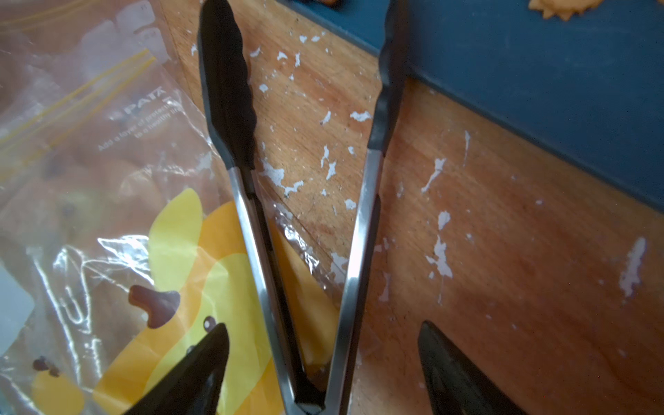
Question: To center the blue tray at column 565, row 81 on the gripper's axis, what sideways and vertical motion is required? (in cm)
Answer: Right 12.8 centimeters and up 8.6 centimeters.

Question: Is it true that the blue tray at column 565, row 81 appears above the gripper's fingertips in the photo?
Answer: Yes.

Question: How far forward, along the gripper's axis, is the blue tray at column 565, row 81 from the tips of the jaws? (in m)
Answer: About 0.076 meters.

